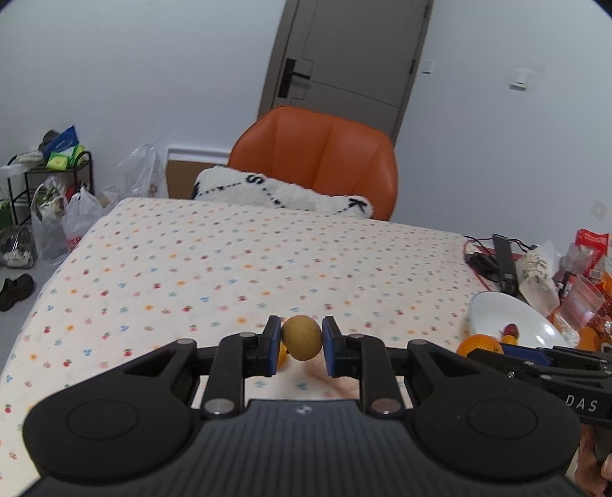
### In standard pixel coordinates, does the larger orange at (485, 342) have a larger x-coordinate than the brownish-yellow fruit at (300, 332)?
Yes

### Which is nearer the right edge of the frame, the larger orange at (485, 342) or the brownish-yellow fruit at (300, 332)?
The larger orange

